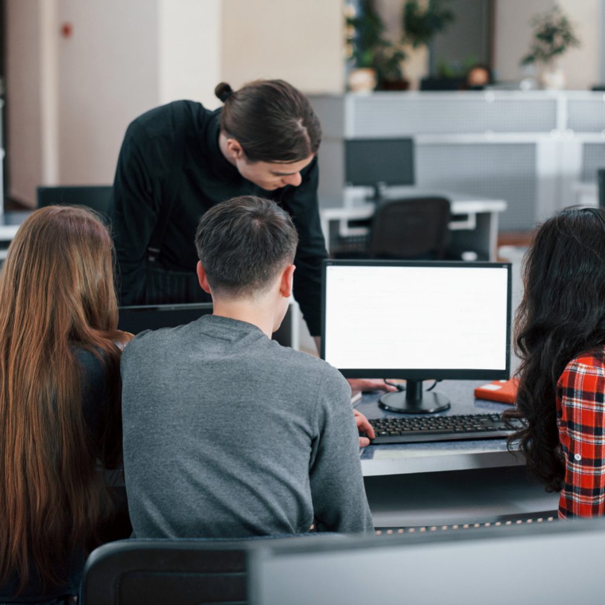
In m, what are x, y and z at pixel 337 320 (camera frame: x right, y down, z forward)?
(0.08, 0.04, 1.87)

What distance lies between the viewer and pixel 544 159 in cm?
686

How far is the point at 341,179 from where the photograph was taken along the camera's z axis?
21.3ft

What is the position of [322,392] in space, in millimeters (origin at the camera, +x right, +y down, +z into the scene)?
(28, 123, 1170)

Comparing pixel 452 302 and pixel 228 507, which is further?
pixel 452 302

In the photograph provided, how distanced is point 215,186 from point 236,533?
46.5 inches

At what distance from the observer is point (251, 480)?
1.15 m

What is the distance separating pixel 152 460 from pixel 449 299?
0.88 meters

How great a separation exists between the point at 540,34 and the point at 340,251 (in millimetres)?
4075

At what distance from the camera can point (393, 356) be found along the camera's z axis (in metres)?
1.88

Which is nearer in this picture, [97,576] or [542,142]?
[97,576]

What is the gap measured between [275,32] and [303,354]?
632cm

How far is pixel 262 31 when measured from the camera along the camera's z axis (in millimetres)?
7070

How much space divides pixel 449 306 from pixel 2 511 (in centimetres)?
99

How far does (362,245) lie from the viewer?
4.88 metres

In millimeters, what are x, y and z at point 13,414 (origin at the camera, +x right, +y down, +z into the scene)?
(-447, 172, 1327)

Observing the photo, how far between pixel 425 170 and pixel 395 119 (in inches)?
19.2

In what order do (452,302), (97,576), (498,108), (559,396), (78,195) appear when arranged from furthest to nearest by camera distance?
(498,108)
(78,195)
(452,302)
(559,396)
(97,576)

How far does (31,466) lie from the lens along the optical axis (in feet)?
4.32

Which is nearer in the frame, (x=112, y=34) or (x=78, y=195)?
(x=78, y=195)

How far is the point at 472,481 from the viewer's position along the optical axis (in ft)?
6.36

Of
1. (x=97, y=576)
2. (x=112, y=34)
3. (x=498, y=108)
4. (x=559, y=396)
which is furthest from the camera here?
(x=498, y=108)

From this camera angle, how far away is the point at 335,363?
1.88 metres
